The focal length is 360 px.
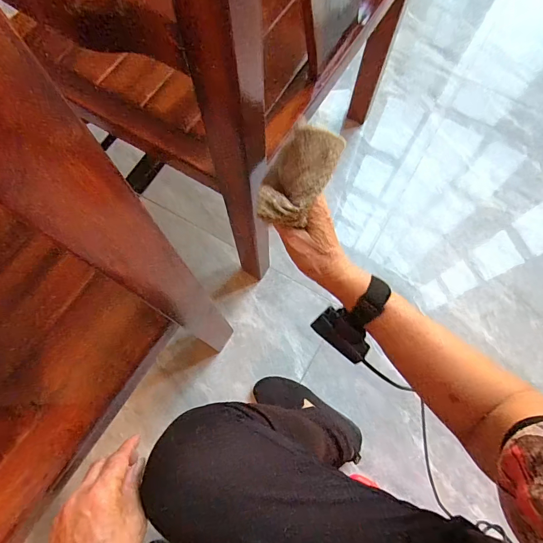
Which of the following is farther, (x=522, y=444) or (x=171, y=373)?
(x=171, y=373)

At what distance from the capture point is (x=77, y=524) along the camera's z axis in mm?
314

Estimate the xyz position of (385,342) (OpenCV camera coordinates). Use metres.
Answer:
(0.126, 0.078, 0.403)

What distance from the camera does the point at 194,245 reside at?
0.907 m

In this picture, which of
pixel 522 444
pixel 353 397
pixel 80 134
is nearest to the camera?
pixel 80 134

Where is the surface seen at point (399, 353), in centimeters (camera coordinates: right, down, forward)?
(14.0, 9.0, 39.8)

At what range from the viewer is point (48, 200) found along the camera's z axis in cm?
19.7

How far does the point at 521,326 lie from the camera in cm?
87.3

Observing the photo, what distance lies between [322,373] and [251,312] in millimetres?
218

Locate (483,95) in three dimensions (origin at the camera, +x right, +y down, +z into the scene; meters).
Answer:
(0.635, -0.528, 1.091)

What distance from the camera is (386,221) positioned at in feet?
3.208

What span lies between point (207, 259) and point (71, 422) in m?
0.538

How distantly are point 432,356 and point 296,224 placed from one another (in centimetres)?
19.8

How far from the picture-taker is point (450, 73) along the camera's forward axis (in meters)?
1.101

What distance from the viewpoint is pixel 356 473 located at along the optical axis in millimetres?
759

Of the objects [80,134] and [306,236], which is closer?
[80,134]

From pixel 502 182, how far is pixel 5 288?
44.55 inches

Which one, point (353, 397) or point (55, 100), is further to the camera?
point (353, 397)

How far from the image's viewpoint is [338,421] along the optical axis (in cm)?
73.2

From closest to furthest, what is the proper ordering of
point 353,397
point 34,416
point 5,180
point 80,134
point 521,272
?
point 5,180 < point 80,134 < point 34,416 < point 353,397 < point 521,272

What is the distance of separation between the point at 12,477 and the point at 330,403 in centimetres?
58.8

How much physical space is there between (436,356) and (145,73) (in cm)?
57.2

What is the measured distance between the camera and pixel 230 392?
824 millimetres
